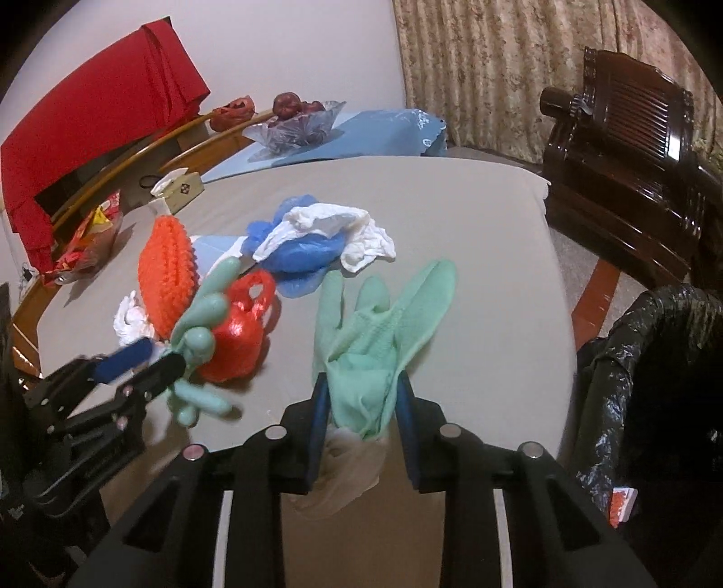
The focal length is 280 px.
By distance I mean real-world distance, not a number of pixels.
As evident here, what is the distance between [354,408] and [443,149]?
103.3 centimetres

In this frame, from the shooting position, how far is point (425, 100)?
6.002 ft

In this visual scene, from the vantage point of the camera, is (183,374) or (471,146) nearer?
(183,374)

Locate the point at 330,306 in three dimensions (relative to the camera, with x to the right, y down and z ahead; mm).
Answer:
(-18, -1, 164)

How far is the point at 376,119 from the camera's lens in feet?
2.289

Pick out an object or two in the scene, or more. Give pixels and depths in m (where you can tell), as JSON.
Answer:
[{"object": "black bin", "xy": [655, 362]}, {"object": "flat green glove", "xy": [375, 344], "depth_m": 0.128}, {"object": "grey table", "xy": [488, 253], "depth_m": 0.221}]

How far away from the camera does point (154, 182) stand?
113.7cm

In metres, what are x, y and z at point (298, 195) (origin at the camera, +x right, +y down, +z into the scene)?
(-0.092, -0.163, 0.371)

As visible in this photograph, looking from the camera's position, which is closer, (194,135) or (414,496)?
(414,496)

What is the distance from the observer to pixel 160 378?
12.8 centimetres

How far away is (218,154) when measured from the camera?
1050 mm

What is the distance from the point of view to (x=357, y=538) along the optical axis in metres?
0.103

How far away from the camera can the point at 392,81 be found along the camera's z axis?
5.835ft

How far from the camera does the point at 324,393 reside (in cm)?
10.5

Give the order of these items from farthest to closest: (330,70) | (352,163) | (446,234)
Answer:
1. (330,70)
2. (352,163)
3. (446,234)

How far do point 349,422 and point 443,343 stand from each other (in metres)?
0.092

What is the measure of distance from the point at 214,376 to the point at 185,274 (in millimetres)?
95
